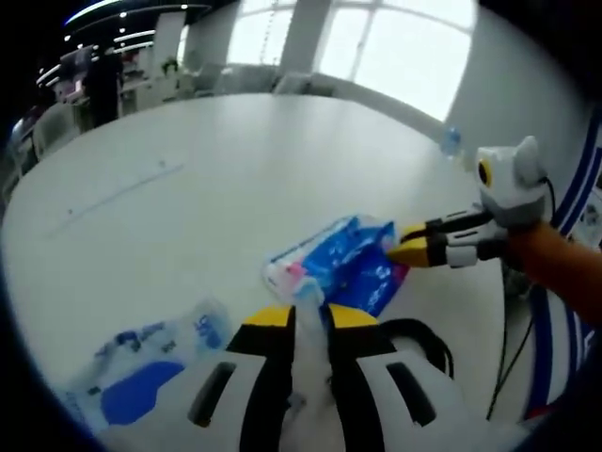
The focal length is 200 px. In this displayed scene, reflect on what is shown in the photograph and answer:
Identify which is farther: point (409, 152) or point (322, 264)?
point (409, 152)

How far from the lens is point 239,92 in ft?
6.101

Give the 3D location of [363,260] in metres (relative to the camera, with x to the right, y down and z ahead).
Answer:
(0.053, 0.038, 0.188)

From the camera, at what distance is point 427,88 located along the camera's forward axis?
4.640ft

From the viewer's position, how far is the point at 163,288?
13.6 centimetres

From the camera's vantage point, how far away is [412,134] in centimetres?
108.5

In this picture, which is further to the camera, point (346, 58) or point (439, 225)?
point (346, 58)

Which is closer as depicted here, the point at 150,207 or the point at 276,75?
the point at 150,207

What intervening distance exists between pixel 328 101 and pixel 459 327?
1.368 meters

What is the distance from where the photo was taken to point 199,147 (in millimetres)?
327

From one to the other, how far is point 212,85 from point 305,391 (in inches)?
110.00

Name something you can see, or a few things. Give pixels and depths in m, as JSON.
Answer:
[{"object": "blue tissue pack", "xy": [340, 266], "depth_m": 0.153}]

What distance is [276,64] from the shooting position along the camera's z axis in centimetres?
234.2

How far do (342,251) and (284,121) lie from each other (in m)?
0.499

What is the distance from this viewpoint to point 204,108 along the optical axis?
0.545 meters

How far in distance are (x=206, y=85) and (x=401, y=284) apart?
2.835 meters

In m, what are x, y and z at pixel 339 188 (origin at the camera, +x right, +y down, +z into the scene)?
(0.048, -0.052, 0.317)

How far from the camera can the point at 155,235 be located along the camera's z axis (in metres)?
0.171
